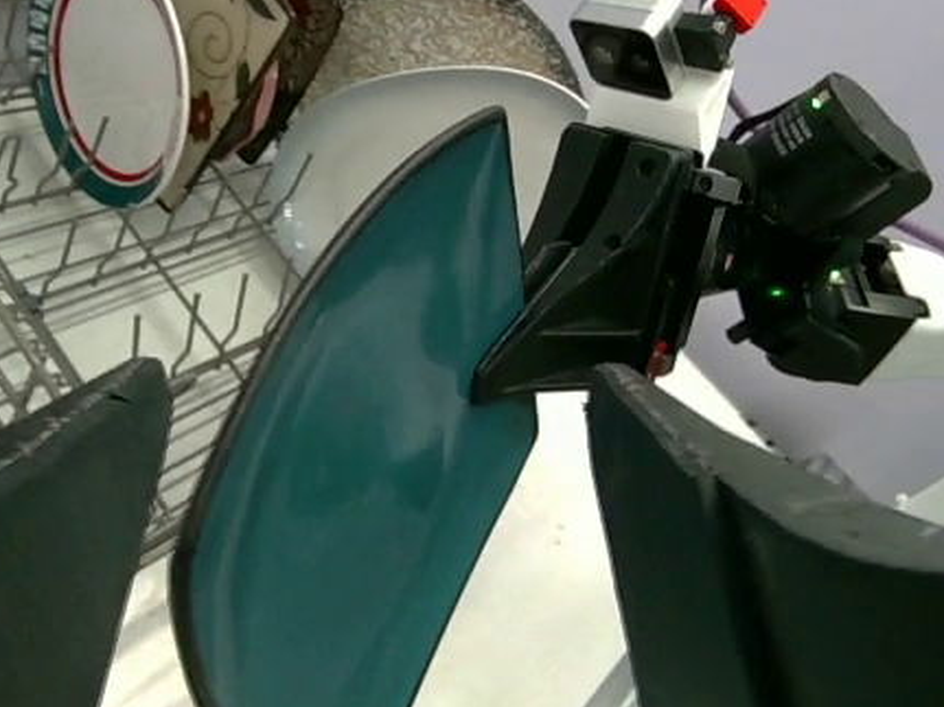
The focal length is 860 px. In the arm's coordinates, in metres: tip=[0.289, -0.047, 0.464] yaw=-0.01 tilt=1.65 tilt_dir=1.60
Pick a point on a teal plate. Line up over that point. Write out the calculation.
Teal plate: pixel (355, 491)
Spot straight below the gripper: (253, 537)
Gap right in the image ≈ 0.033 m
Gap up in the image ≈ 0.032 m
Image right, in the arm's axes = (cos(yaw), sin(yaw)) = (cos(-0.01), sin(-0.01)) = (1.000, -0.010)
Image up, in the arm's axes = (-sin(yaw), cos(yaw)) = (0.010, 1.000)
Move = gap right × image right + gap up × image up = 0.033 × (1.000, -0.010) + 0.032 × (0.010, 1.000) = (0.033, 0.032) m
New position = tip + move = (0.289, -0.047) + (0.033, 0.032) = (0.322, -0.015) m
Length of the move = √(0.033² + 0.032²) = 0.046 m
Lined up already (within 0.02 m)? 0.046 ≥ 0.02, so no
